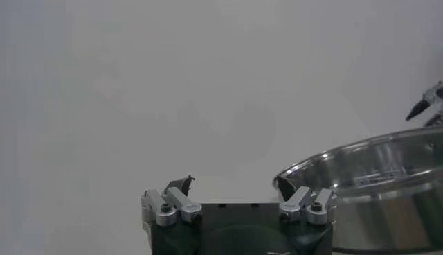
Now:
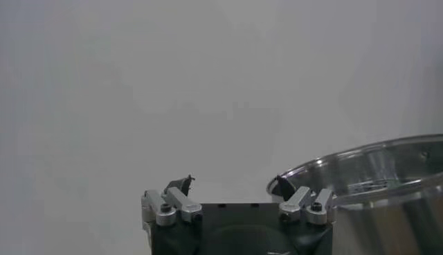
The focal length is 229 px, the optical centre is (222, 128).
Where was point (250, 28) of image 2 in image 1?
[253, 22]
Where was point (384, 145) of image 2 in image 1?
[391, 137]
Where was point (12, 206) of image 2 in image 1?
[21, 204]
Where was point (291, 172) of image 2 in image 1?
[296, 167]
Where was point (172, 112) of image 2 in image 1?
[176, 109]
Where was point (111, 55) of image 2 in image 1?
[114, 53]
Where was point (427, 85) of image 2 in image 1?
[433, 76]
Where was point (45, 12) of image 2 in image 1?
[47, 12]
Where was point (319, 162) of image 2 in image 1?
[325, 156]
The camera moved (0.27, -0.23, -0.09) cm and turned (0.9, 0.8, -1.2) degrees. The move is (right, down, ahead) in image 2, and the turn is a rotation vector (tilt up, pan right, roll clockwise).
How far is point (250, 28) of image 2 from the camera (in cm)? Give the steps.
Same point in image 1: (253, 22)
Lens distortion: small
Without the rotation = (253, 22) rotated by (-0.9, -0.8, 1.2) degrees = (252, 27)
Shift in x = 252 - 250 = 2 px, too small to triangulate
Depth ≈ 69.1 cm
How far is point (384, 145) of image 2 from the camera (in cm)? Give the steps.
Same point in image 1: (391, 137)
Lens distortion: small
Without the rotation = (391, 137) rotated by (-0.9, -0.8, 1.2) degrees = (386, 144)
Shift in x = 386 - 384 = 2 px, too small to triangulate
Depth ≈ 43.6 cm
